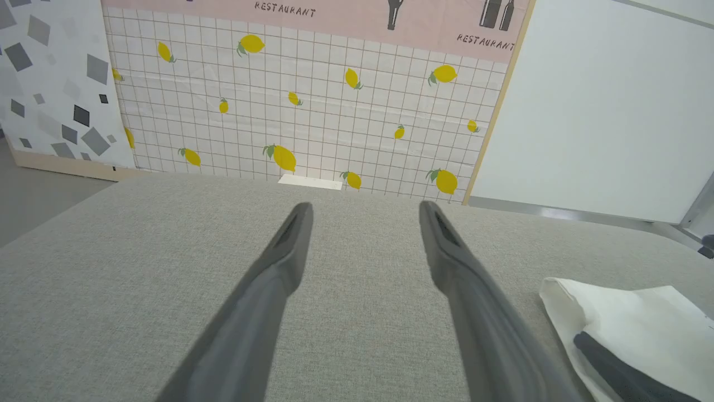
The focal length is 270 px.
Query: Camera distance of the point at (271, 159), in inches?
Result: 39.4
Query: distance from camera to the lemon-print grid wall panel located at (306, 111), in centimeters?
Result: 91.4
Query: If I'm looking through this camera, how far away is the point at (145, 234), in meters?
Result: 0.328
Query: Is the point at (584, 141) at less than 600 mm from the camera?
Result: No
